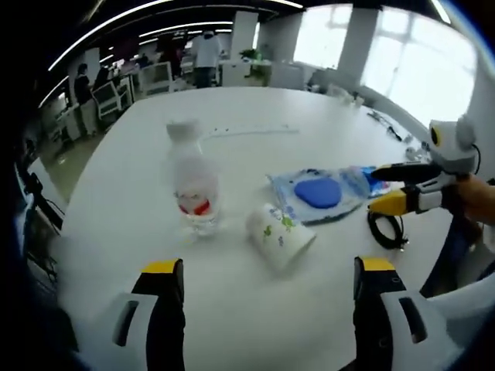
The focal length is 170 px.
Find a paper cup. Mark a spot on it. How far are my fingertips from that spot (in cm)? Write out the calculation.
Where the fingertips would meet: at (259, 254), depth: about 12.4 cm
Paper cup: at (281, 237), depth: about 19.1 cm
Forward = object depth - fingertip depth = 19.1 - 12.4 = 6.7 cm
Right of the fingertips: about 2.4 cm
Down from the fingertips: about 0.6 cm
Distance = sqrt(forward^2 + right^2 + down^2) = sqrt(6.7^2 + 2.4^2 + 0.6^2) = 7.1 cm
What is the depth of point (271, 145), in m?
0.426
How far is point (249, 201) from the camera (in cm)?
29.4
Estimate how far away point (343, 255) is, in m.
0.242
